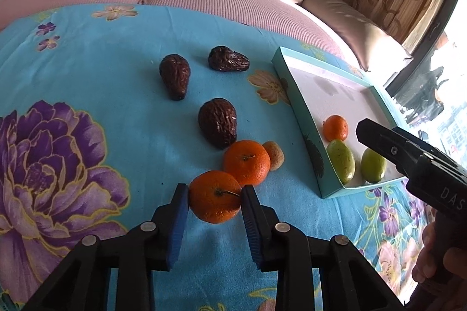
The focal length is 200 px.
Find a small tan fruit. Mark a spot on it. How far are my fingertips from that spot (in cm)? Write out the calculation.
Where the fingertips would meet: at (212, 188), depth: about 13.1 cm
Small tan fruit: at (275, 155), depth: about 17.0 cm
Forward = object depth - fingertip depth = 17.0 - 13.1 = 3.9 cm
Right of the fingertips: about 5.6 cm
Down from the fingertips: about -1.8 cm
Straight-line distance = sqrt(forward^2 + right^2 + down^2) = sqrt(3.9^2 + 5.6^2 + (-1.8)^2) = 7.1 cm
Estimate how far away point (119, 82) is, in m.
0.193
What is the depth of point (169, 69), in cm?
19.4
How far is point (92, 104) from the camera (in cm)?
16.8
